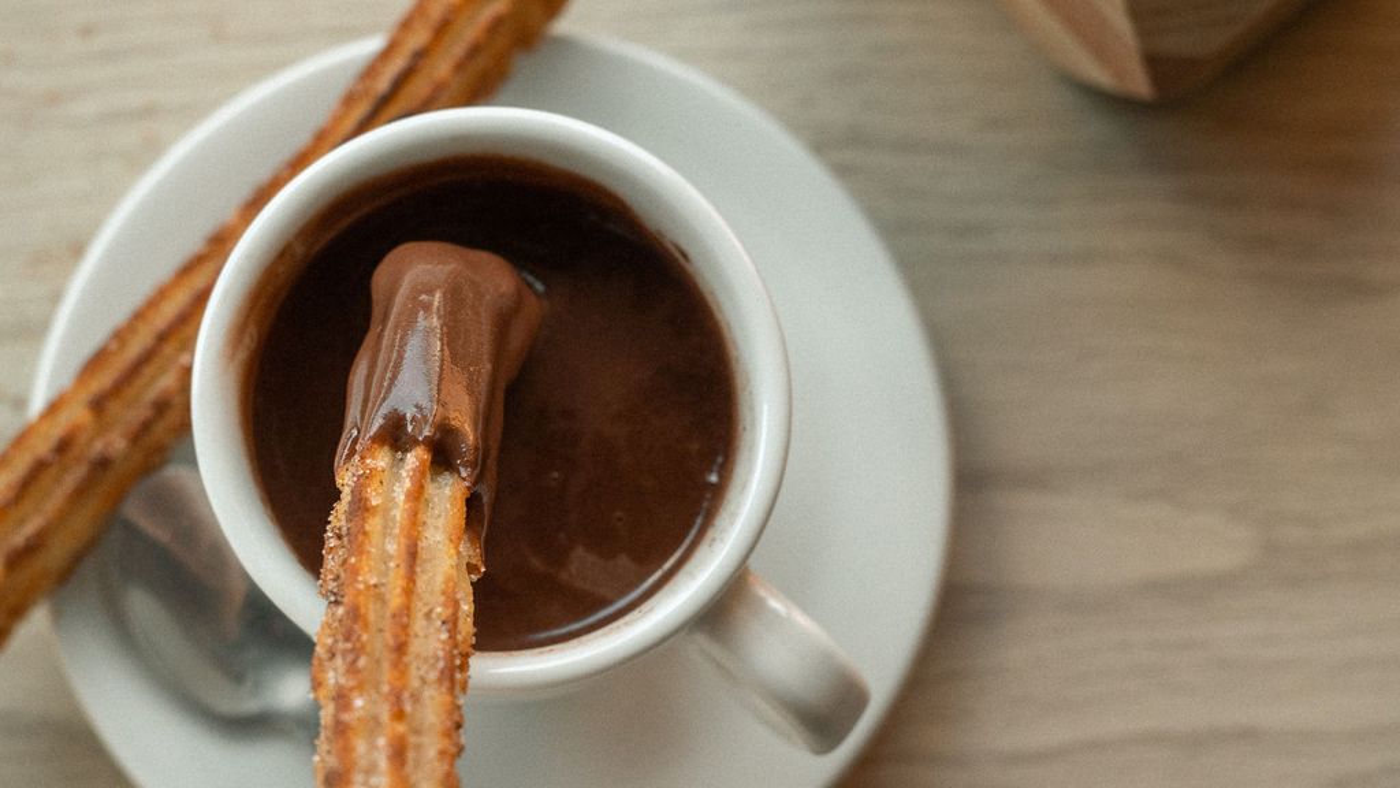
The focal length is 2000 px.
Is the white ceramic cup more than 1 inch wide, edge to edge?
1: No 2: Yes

2

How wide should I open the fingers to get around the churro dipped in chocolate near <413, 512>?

0.8 inches

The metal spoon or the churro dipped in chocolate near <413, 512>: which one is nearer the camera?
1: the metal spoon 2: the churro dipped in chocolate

2

